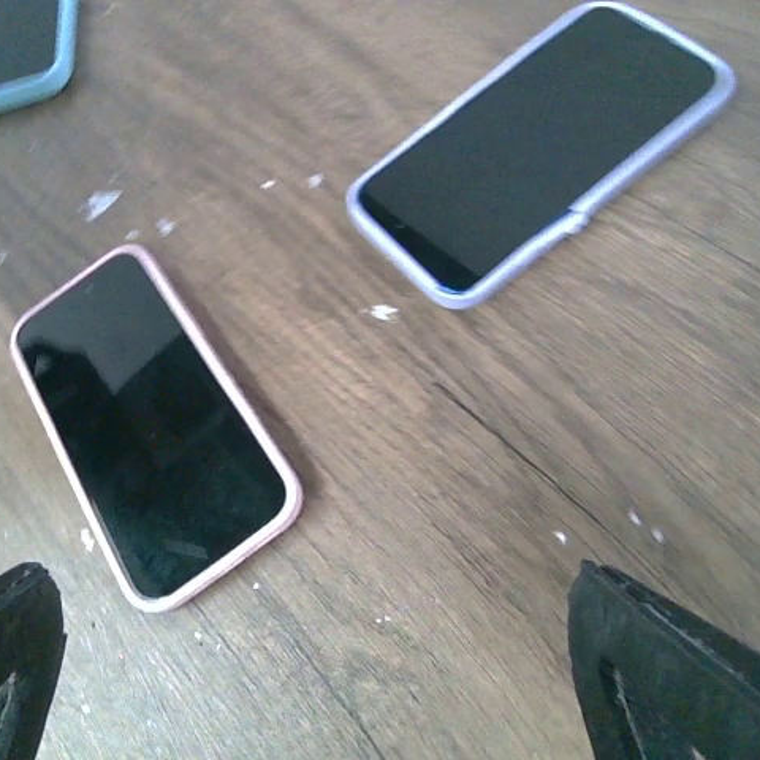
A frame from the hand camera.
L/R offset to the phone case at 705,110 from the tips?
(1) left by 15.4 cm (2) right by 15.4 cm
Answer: (2)
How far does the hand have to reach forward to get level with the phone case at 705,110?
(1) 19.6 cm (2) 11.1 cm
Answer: (1)
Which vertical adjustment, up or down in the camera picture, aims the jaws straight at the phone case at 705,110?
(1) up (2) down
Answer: (1)
